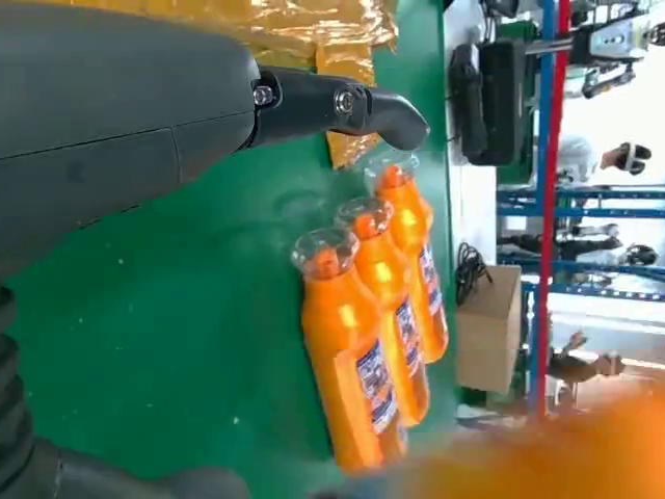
depth to the surface at x=352, y=387 (cm) = 43.6
depth to the surface at x=356, y=150 (cm) = 53.3
depth to the surface at x=418, y=394 (cm) = 55.6
depth to the surface at x=321, y=476 (cm) = 51.8
depth to the surface at x=376, y=150 (cm) = 60.0
depth to the surface at x=500, y=141 (cm) = 98.1
Euclidean the surface at x=500, y=141–the surface at x=311, y=330 (cm) = 74.5
the surface at x=311, y=330 depth value (cm) = 42.7
